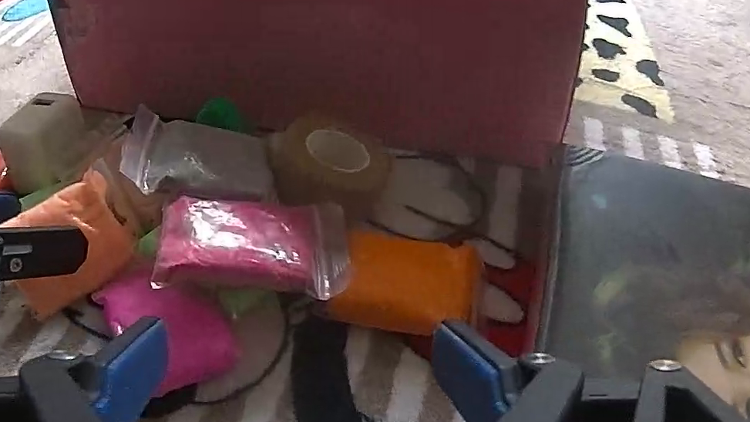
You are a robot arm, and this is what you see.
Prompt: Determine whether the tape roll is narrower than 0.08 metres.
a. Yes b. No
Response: a

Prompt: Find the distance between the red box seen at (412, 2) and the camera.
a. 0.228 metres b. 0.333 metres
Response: a

